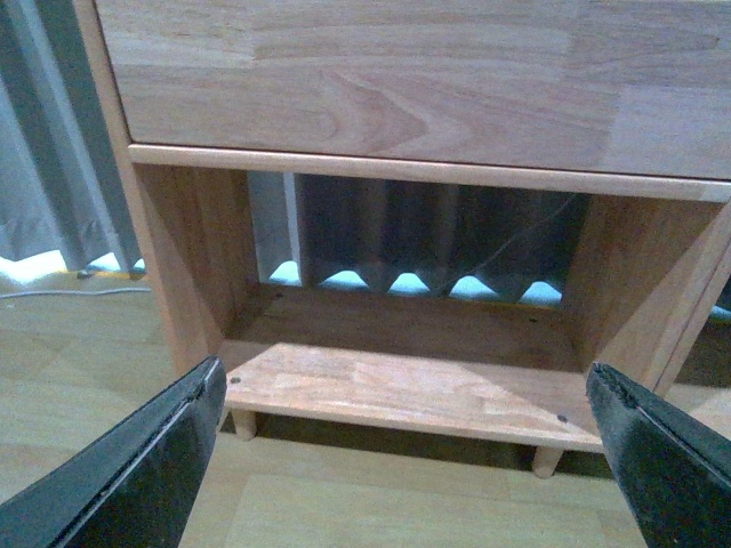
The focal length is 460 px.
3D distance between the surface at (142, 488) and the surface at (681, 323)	20.5 inches
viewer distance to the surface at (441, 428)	23.1 inches
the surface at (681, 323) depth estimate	17.8 inches
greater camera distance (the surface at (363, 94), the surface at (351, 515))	the surface at (351, 515)
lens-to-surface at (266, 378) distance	25.6 inches
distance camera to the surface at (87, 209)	37.3 inches
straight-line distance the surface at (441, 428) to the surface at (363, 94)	16.4 inches
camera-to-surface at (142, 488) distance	2.8 inches
